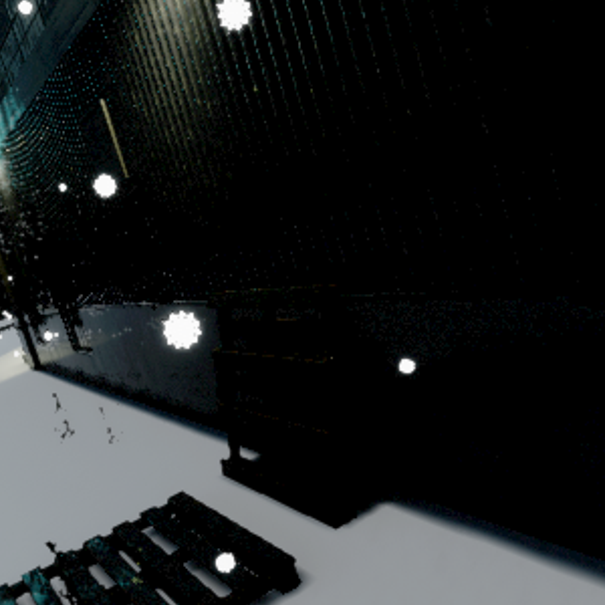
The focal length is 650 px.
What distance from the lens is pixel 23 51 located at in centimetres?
981

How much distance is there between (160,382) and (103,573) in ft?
13.9

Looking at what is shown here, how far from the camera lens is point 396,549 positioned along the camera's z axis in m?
4.79

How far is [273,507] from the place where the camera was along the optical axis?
5855 mm

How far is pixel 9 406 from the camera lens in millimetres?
13058

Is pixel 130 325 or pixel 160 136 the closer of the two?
pixel 160 136

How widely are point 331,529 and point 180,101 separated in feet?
13.7

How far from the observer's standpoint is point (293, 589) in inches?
181

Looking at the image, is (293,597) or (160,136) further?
(160,136)

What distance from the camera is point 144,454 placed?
806 cm

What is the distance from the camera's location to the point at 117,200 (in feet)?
27.5

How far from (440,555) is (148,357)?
5951 mm

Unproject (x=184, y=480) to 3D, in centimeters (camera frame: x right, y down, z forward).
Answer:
(-132, 197, 692)

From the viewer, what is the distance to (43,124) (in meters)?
9.76

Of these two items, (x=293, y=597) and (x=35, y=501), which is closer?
(x=293, y=597)

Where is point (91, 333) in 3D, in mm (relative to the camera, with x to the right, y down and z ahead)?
(-3963, 591, 11529)

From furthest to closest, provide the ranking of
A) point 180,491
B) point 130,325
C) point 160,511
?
point 130,325, point 180,491, point 160,511

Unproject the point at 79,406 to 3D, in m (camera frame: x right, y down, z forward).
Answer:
(-4.17, 1.94, 11.43)

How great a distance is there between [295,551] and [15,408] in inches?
383

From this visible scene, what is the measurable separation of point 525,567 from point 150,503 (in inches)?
148

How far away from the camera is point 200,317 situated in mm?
7552

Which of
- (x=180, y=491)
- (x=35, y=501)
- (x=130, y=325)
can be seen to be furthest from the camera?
(x=130, y=325)

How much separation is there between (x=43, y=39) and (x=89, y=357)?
237 inches
